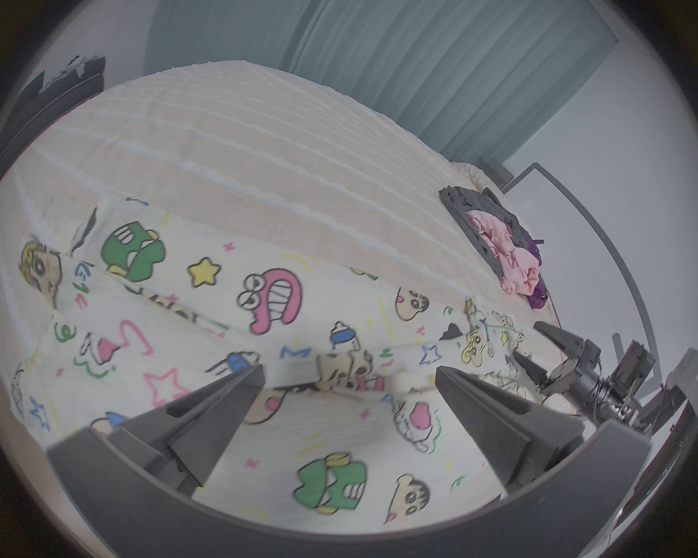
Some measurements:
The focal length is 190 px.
camera range to the surface at (218, 337) (centimeters)	9.6
Euclidean distance the surface at (374, 262) to the surface at (279, 135) (centimeters)	26.5
which farther the surface at (404, 143) or the surface at (374, 262)	surface at (404, 143)
d(the surface at (404, 143), the surface at (218, 337)) (centimeters)	82.6
